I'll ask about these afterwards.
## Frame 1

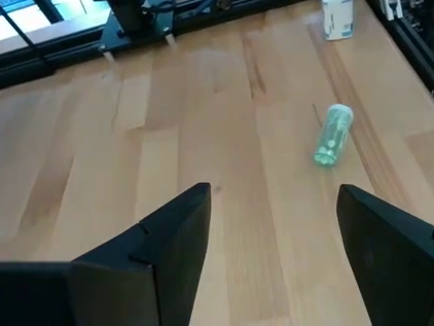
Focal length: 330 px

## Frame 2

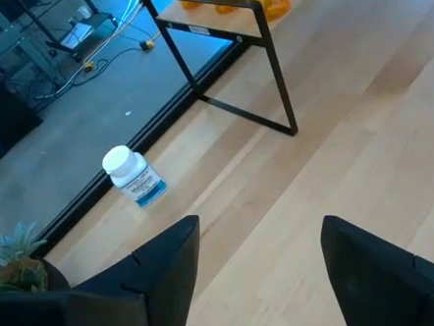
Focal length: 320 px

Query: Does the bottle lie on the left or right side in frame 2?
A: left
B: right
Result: A: left
